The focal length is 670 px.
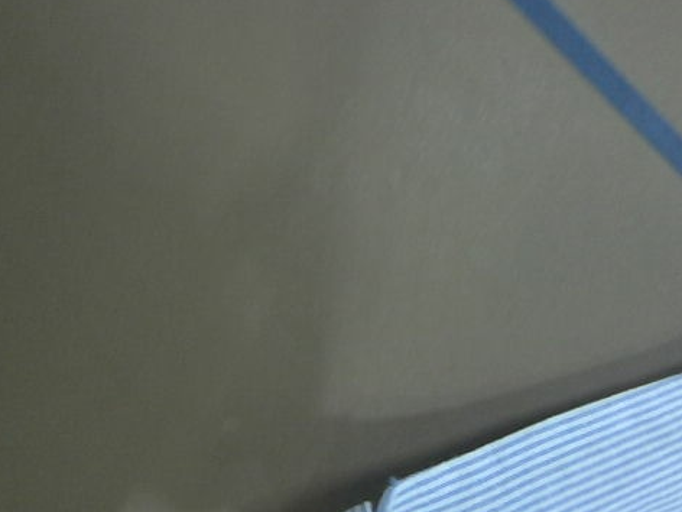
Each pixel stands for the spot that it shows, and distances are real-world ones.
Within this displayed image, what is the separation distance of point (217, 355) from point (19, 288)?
4.6 centimetres

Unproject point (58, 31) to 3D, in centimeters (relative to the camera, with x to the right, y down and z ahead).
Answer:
(-6.0, -4.8, 14.0)

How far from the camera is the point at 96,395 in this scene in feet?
0.481

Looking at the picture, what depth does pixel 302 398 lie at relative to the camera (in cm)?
16.7

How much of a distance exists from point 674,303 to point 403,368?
0.098 m

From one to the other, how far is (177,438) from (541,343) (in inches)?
4.14

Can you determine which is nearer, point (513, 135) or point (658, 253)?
point (513, 135)

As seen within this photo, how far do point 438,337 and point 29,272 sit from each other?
0.103 m

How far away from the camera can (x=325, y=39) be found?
0.165 metres

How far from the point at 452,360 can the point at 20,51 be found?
0.130 m

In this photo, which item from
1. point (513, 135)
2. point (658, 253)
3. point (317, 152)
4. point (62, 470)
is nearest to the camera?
point (62, 470)

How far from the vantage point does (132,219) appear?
148 millimetres

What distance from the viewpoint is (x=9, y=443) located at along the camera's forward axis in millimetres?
140

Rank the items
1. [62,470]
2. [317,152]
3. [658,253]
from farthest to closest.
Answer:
[658,253] > [317,152] > [62,470]

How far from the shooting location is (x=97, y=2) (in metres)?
0.143

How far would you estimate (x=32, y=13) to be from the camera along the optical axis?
0.450ft

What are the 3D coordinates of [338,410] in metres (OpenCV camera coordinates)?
(-0.001, 0.039, 0.171)

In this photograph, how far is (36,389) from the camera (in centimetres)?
14.1

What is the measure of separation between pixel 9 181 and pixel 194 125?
1.63 inches

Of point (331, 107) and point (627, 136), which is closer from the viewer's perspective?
point (331, 107)

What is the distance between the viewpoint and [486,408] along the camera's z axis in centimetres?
19.0

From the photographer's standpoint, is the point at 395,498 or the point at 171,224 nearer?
the point at 171,224

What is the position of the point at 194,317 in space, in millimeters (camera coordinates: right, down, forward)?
(-34, 14, 155)
